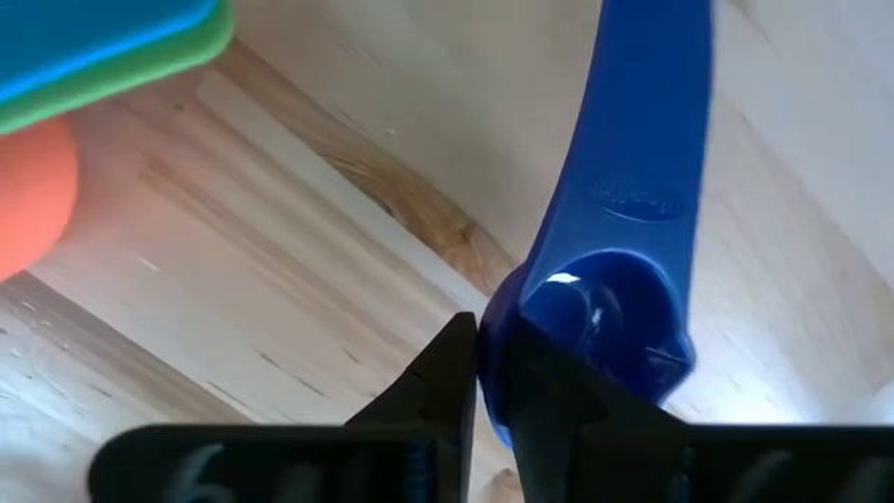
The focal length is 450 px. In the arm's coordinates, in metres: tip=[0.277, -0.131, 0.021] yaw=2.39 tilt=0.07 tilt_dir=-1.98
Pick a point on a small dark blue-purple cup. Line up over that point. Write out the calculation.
Small dark blue-purple cup: at (615, 278)
Where the gripper would land: (485, 286)
Gap right in the picture ~ 0.031 m
Gap up in the picture ~ 0.010 m
Picture right, in the arm's axes = (cos(yaw), sin(yaw)) = (cos(2.39), sin(2.39)) = (-0.731, 0.683)
Picture up, in the arm's axes = (-sin(yaw), cos(yaw)) = (-0.683, -0.731)
Move = gap right * picture right + gap up * picture up = 0.031 * (-0.731, 0.683) + 0.010 * (-0.683, -0.731) = (-0.029, 0.014) m
Goal = tip + move = (0.277, -0.131) + (-0.029, 0.014) = (0.248, -0.117) m
Length of the move = sqrt((-0.029)**2 + 0.014**2) = 0.032 m
Lined up before the move (within 0.02 m)? 0.032 >= 0.02, so no
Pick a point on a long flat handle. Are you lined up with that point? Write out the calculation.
Long flat handle: at (648, 126)
Where the gripper would land: (485, 286)
Gap right in the picture ~ 0.040 m
Gap up in the picture ~ 0.048 m
Picture right, in the arm's axes = (cos(yaw), sin(yaw)) = (cos(2.39), sin(2.39)) = (-0.731, 0.683)
Picture up, in the arm's axes = (-sin(yaw), cos(yaw)) = (-0.683, -0.731)
Move = gap right * picture right + gap up * picture up = 0.040 * (-0.731, 0.683) + 0.048 * (-0.683, -0.731) = (-0.062, -0.008) m
Goal = tip + move = (0.277, -0.131) + (-0.062, -0.008) = (0.215, -0.139) m
Length of the move = sqrt((-0.062)**2 + (-0.008)**2) = 0.063 m
Lined up (within 0.02 m)? 0.063 >= 0.02, so no
